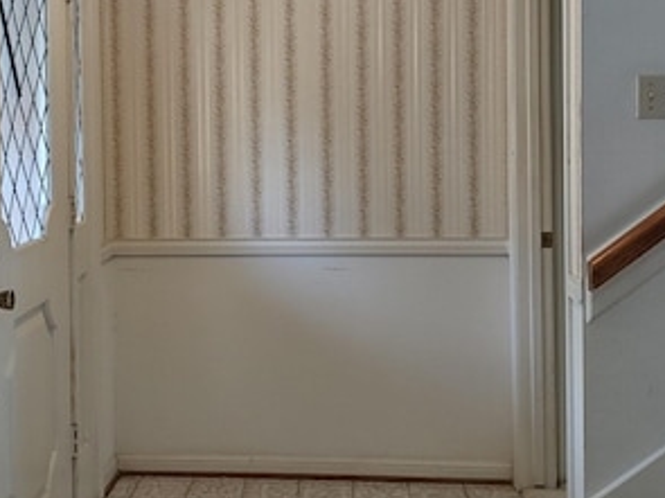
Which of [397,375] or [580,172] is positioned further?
[397,375]

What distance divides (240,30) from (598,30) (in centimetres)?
143

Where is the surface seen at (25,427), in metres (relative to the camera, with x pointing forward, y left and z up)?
(2.70, 0.83, -0.48)

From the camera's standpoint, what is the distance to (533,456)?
376 cm

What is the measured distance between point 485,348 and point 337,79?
1.10 m

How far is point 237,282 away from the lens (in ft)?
12.2

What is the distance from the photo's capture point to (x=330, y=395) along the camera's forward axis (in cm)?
379

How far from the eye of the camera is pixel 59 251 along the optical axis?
299 centimetres

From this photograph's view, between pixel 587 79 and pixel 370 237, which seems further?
pixel 370 237

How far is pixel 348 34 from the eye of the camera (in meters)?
3.61

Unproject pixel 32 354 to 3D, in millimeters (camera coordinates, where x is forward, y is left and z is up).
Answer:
(2745, 829, -295)

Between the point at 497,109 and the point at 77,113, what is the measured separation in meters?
1.49

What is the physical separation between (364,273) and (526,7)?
1096 mm

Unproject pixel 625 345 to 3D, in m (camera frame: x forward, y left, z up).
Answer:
(2.68, -0.73, -0.24)

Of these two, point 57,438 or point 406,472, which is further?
point 406,472

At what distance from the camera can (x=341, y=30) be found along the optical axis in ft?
11.8

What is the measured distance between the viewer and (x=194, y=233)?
12.2ft

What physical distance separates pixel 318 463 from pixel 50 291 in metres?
1.36

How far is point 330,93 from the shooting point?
11.9 feet

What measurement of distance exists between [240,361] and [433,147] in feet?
3.48

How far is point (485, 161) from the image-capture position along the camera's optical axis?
145 inches
